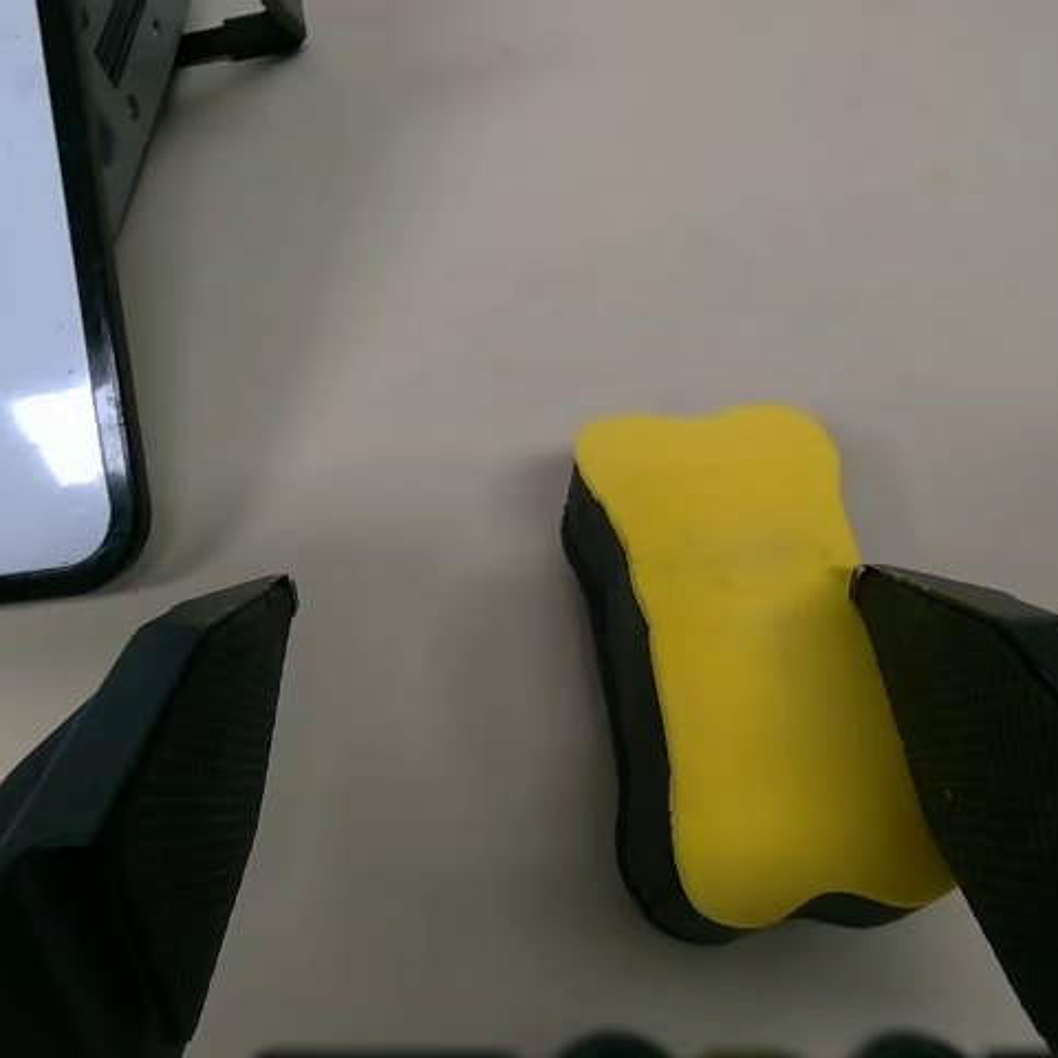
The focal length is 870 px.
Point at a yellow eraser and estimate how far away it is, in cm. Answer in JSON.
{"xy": [768, 803], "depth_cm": 9.1}
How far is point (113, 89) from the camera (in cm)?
17.5
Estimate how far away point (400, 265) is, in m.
0.162
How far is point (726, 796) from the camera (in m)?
0.092
